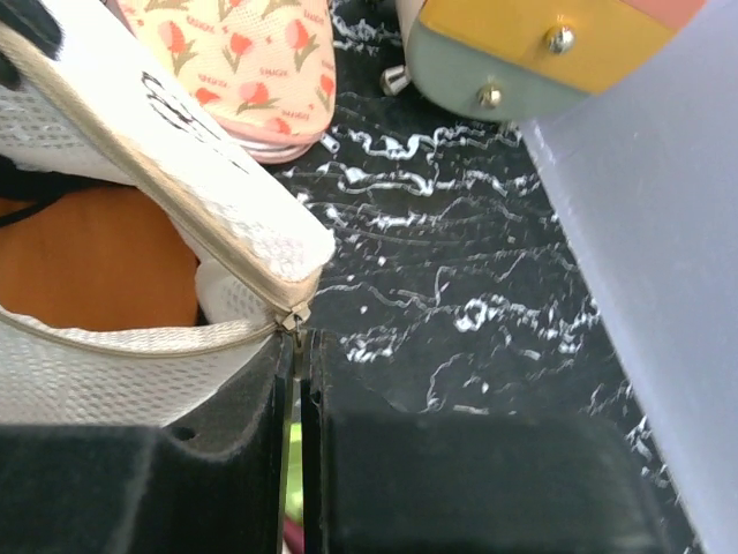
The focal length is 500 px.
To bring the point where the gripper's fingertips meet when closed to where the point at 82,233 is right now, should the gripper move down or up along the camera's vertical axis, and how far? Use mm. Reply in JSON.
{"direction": "up", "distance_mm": 39}

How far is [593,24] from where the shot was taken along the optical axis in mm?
415

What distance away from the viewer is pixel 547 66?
451 mm

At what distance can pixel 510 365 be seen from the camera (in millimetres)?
446

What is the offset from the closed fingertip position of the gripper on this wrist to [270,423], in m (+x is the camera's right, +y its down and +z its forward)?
(0.003, 0.007, -0.063)

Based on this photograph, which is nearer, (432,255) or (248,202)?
(248,202)

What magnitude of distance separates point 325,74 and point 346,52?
0.271 feet

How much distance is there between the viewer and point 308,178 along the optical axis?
0.404 metres

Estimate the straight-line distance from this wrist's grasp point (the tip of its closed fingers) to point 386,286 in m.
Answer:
0.260

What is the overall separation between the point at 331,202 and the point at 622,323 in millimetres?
345

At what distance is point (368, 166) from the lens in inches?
17.48

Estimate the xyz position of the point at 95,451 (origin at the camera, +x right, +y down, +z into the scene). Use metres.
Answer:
(-0.018, 0.011, 0.031)

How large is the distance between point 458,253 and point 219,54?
0.260m

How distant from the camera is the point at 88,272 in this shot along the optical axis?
0.743ft

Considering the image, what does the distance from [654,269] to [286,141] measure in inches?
15.45

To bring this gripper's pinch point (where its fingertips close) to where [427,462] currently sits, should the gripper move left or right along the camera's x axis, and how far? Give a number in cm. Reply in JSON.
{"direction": "right", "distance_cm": 2.4}

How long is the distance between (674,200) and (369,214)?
304 mm

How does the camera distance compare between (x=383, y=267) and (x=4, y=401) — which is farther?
(x=383, y=267)

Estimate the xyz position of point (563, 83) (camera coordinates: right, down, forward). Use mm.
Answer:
(179, -179, 477)

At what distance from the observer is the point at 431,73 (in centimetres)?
45.0

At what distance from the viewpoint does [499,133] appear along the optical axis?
1.866 ft

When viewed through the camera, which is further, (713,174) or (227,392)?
(713,174)

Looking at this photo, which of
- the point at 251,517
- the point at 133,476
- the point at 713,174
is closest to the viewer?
the point at 133,476

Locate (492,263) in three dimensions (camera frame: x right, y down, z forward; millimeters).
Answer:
(116, -12, 483)

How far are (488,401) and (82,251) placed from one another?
0.323 metres

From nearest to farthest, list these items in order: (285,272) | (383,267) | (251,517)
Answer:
(251,517)
(285,272)
(383,267)

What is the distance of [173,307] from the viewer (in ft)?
0.776
